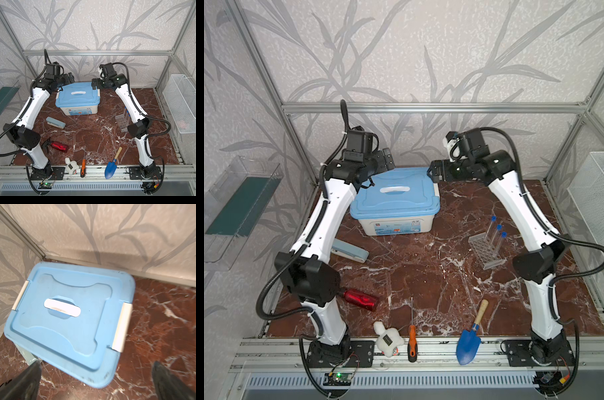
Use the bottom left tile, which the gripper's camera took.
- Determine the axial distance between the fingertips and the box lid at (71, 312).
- 6.7 in
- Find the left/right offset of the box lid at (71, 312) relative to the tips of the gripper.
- 2.1 in to the left
